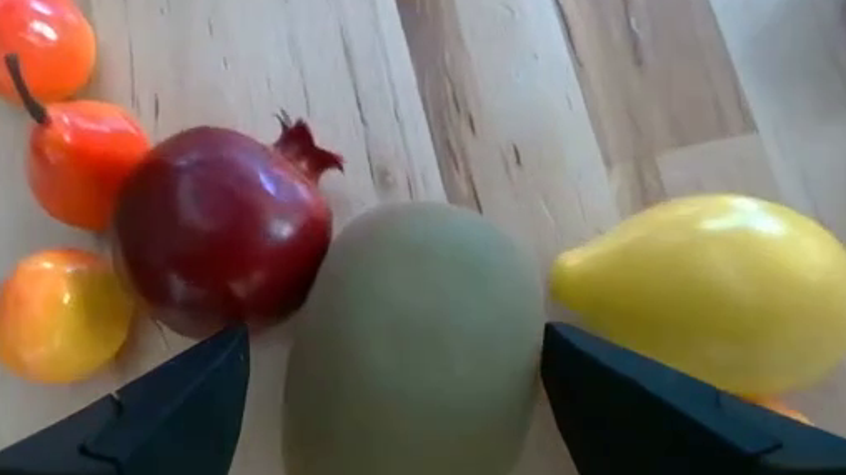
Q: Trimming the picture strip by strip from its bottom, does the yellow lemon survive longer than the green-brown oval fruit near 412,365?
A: yes
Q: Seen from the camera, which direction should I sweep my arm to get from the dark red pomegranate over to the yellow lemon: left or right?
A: right
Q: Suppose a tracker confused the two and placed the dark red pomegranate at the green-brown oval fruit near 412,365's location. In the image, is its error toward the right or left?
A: right
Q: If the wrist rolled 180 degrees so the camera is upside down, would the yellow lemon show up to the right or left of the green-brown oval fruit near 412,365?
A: left
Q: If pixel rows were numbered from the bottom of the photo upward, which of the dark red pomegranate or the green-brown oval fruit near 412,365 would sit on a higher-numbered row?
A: the dark red pomegranate
